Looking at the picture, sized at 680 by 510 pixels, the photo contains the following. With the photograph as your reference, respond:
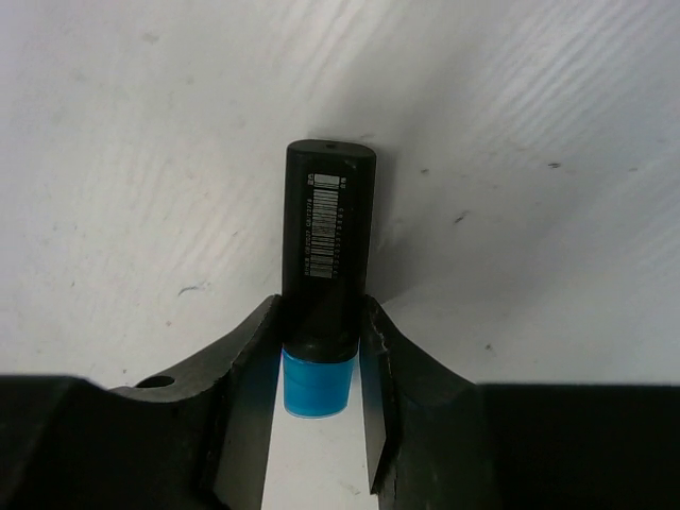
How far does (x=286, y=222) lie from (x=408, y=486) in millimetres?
75

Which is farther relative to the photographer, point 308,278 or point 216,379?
point 308,278

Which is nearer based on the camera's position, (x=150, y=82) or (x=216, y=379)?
(x=216, y=379)

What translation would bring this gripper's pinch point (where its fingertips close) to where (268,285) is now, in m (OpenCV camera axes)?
(-0.021, -0.007, 0.008)

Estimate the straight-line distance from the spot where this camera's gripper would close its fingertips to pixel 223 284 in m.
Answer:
0.042

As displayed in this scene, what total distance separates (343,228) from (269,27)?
0.185 ft

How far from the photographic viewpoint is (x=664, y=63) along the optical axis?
3.74 inches

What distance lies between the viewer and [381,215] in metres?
0.132

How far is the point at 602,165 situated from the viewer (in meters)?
0.110

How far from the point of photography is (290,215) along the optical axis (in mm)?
117

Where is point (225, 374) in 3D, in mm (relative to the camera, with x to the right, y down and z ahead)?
(-22, 22, 80)

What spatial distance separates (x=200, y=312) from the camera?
175mm

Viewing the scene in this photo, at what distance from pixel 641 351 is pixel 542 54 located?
0.105 meters

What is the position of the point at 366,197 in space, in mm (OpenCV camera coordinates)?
(7, -17, 114)

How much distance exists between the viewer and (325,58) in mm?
109

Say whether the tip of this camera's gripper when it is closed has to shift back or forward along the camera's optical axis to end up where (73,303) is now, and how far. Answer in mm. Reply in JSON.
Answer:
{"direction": "forward", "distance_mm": 39}

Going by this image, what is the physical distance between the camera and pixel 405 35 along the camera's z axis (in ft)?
0.337

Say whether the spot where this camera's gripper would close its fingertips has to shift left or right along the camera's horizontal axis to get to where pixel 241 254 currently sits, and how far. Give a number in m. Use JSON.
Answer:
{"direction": "left", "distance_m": 0.030}

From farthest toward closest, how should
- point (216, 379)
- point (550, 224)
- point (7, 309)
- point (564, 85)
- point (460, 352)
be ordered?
point (7, 309)
point (460, 352)
point (550, 224)
point (564, 85)
point (216, 379)

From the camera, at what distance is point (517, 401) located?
3.4cm

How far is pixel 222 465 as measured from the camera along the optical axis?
0.076 meters

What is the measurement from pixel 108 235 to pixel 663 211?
7.29 inches

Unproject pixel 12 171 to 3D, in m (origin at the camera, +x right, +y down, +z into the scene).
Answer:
(-0.122, -0.033, 0.153)

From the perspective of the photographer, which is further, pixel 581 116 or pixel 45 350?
pixel 45 350

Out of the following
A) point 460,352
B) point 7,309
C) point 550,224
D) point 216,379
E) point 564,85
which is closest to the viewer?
point 216,379

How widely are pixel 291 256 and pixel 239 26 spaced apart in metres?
0.064
